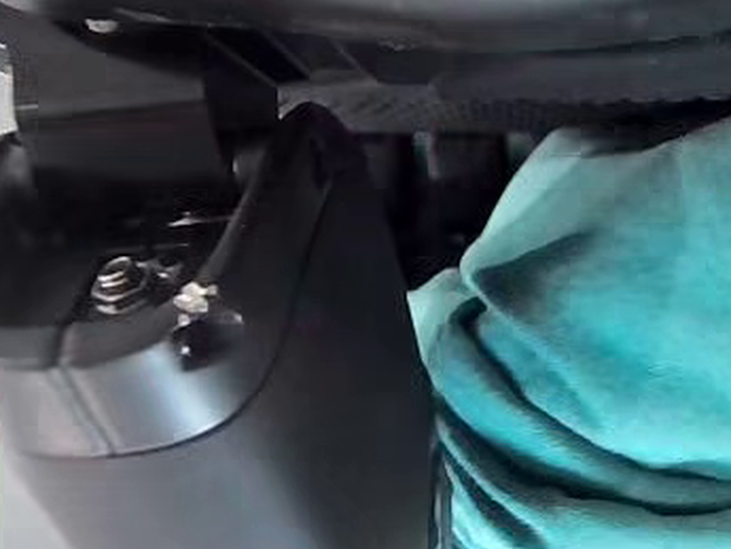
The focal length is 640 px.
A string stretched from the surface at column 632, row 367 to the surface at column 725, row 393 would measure 0.5 inches.
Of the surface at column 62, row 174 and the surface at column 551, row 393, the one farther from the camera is the surface at column 551, row 393.
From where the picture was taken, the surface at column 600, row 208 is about 3.2 inches away.
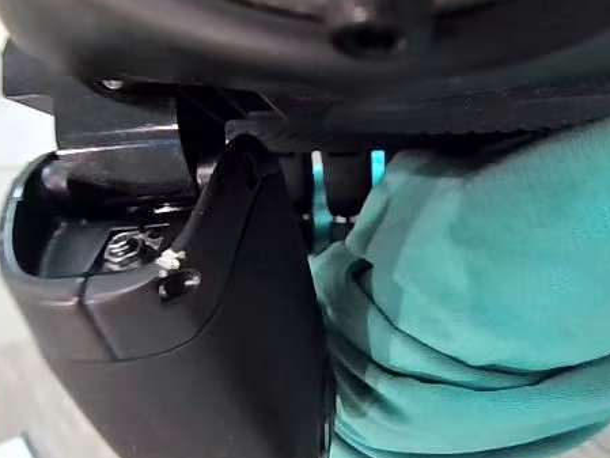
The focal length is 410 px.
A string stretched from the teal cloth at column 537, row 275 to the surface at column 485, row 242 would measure 0.4 inches.
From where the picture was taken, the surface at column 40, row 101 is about 2.5 inches away.
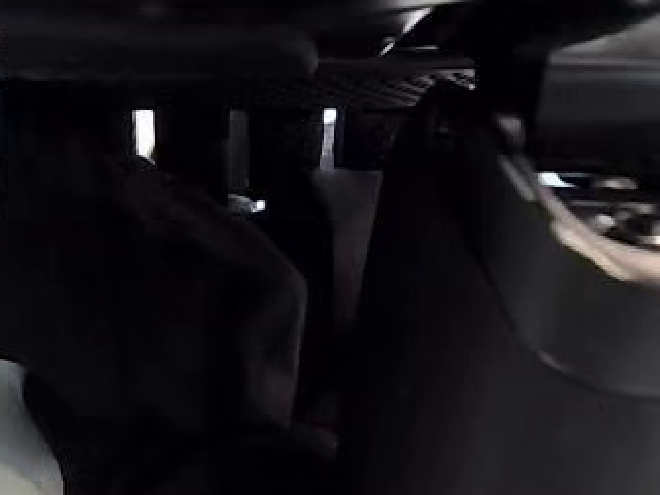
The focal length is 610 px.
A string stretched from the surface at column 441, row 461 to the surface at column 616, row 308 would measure 0.9 inches.
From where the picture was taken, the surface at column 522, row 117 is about 2.2 inches away.
